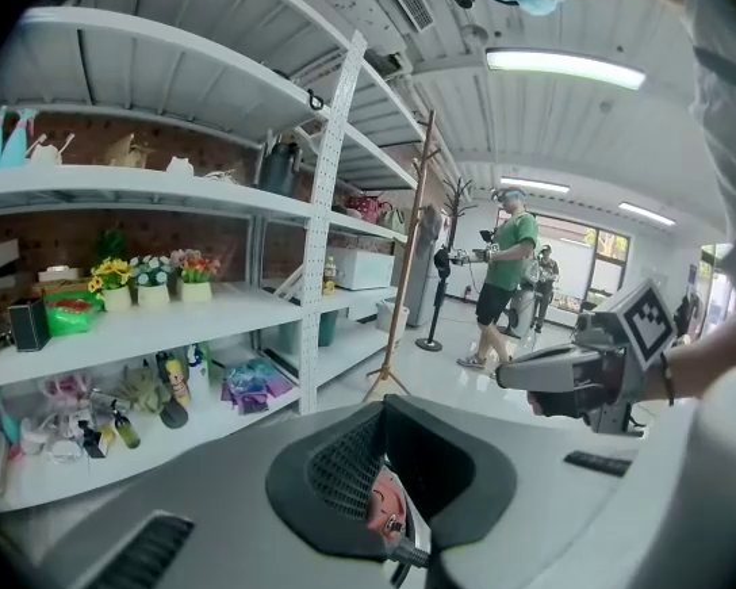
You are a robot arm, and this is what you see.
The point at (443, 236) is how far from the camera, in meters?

The camera is 2.454 meters from the point at (443, 236).

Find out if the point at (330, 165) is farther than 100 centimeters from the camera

No

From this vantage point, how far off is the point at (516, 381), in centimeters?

Its depth is about 16.7 centimeters.

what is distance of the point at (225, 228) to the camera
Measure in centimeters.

It's 104.9 centimeters away.

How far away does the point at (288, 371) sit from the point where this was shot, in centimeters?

Around 116.0 centimeters.

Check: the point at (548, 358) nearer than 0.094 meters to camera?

No

